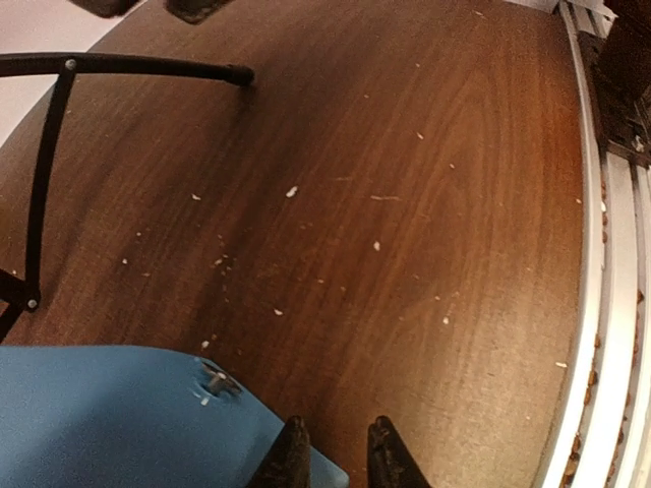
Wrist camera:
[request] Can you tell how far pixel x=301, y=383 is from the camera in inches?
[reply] 6.3 in
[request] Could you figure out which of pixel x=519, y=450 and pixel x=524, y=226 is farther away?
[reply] pixel x=524, y=226
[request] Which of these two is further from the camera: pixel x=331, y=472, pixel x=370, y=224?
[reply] pixel x=370, y=224
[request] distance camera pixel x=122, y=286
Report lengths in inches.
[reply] 7.7 in
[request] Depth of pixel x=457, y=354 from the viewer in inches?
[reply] 6.2 in
